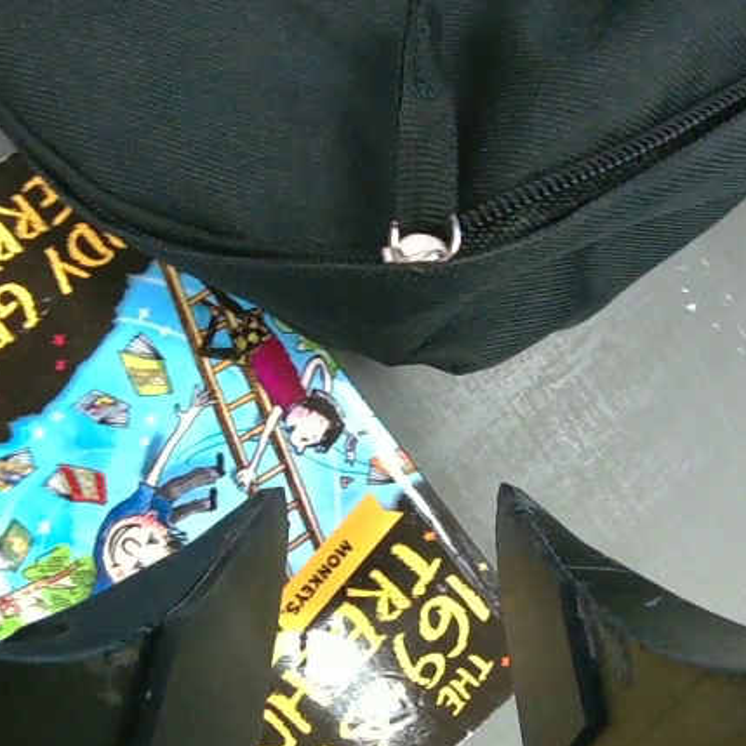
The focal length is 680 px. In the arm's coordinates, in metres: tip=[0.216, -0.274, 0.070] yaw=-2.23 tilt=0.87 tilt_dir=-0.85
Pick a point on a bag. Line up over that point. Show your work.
Bag: at (432, 181)
Going straight down, the gripper lands at: (360, 485)
Gap right in the image ≈ 0.002 m
Gap up in the image ≈ 0.062 m
Image right, in the arm's axes = (cos(yaw), sin(yaw)) = (cos(-2.23), sin(-2.23)) = (-0.612, -0.790)
Image up, in the arm's axes = (-sin(yaw), cos(yaw)) = (0.790, -0.612)
Move = gap right × image right + gap up × image up = 0.002 × (-0.612, -0.790) + 0.062 × (0.790, -0.612) = (0.048, -0.040) m
New position = tip + move = (0.216, -0.274) + (0.048, -0.040) = (0.264, -0.314) m
Distance to move = √(0.048² + (-0.040)²) = 0.062 m
Lined up before moving (within 0.02 m)? 0.062 ≥ 0.02, so no
